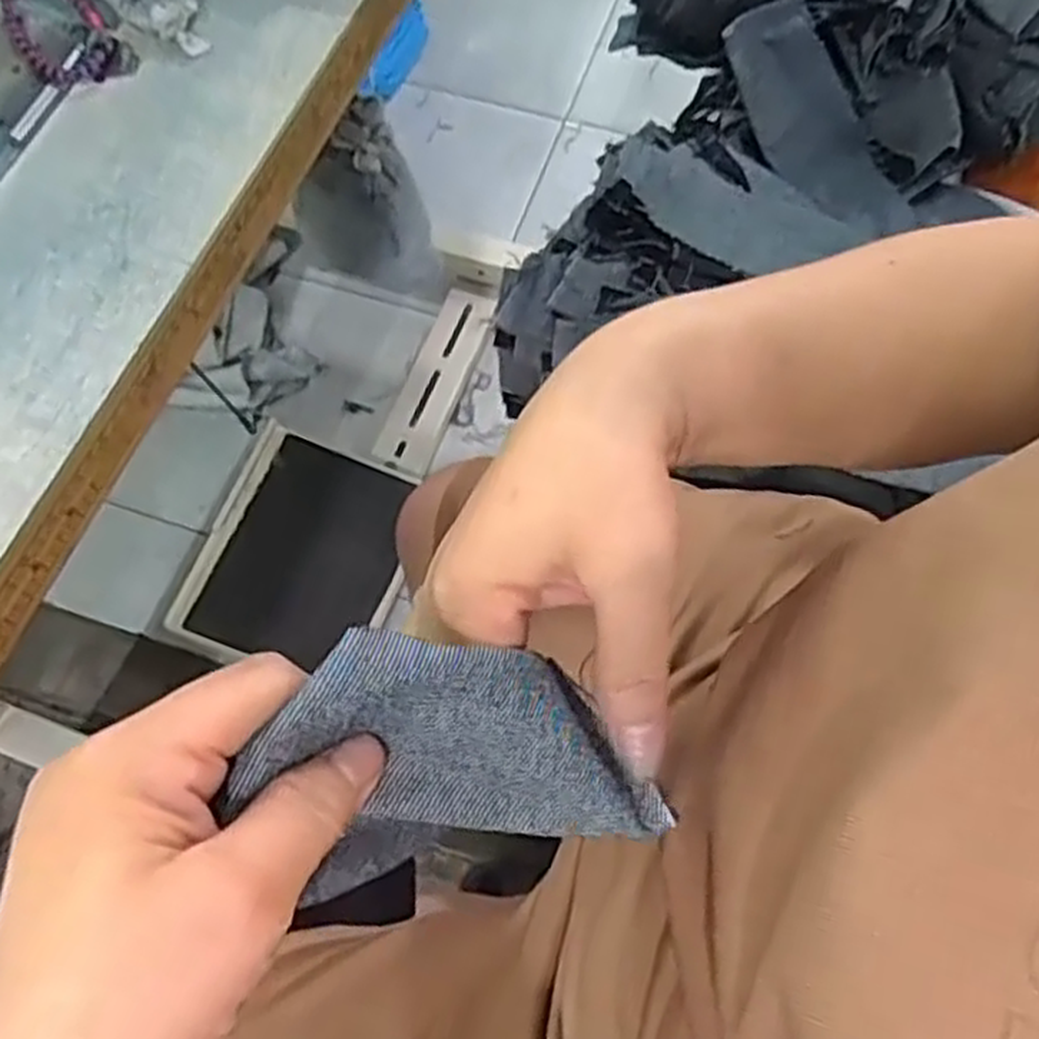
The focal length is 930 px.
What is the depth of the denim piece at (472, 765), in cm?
24.8
